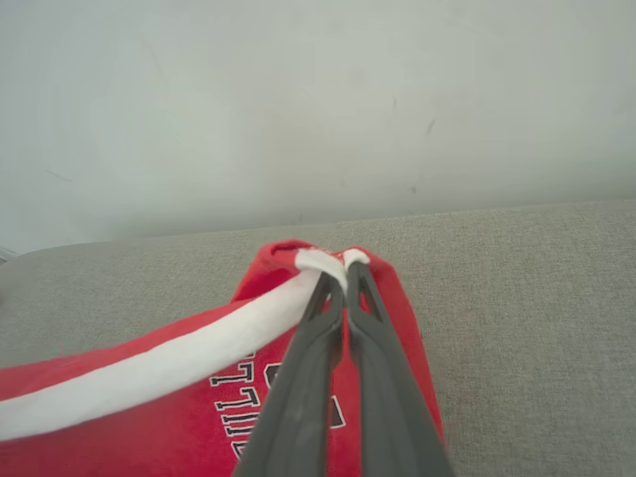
Q: the camera and the point at [520, 59] less than 200 millimeters apart? True or false?
A: False
Q: What is the distance between the camera and the point at [27, 42]?
A: About 352 millimeters
Q: the point at [601, 347] vs the point at [335, 186], which is further away
A: The point at [335, 186]
